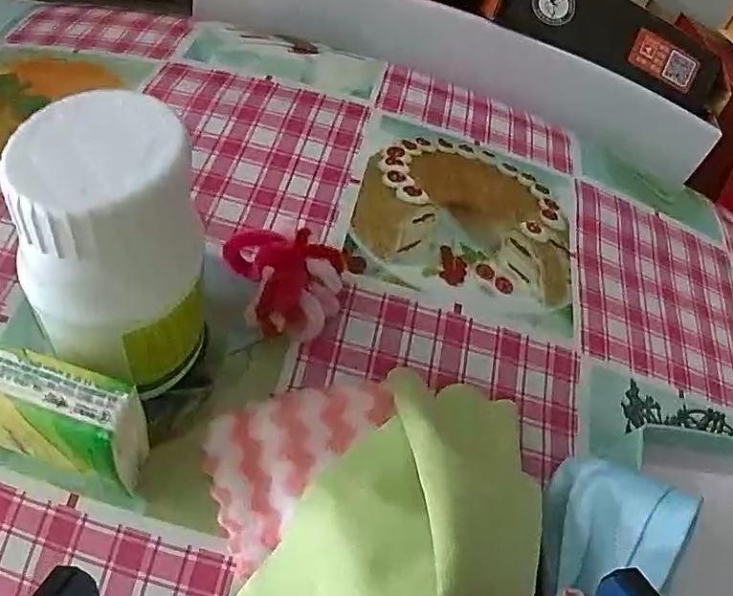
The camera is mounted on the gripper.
I'd like the distance from the camera to the spot at pixel [33, 93]. I need it in inches. Roughly is fine.
Its depth is about 11 in.
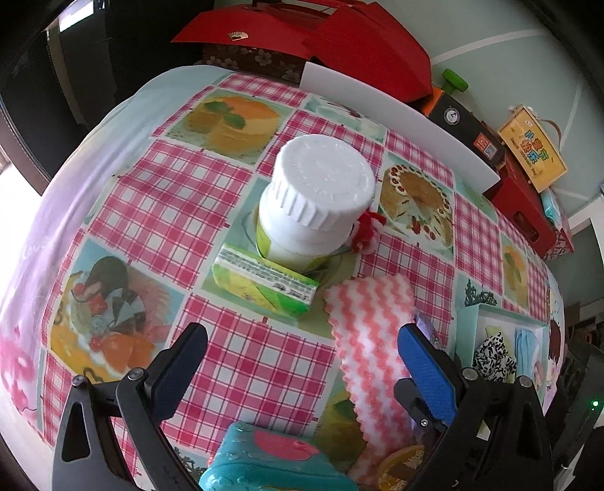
I'd like the distance from the camera to the spot at pixel [269, 305]. I need it in inches. Roughly is fine.
Its depth is about 6 in.
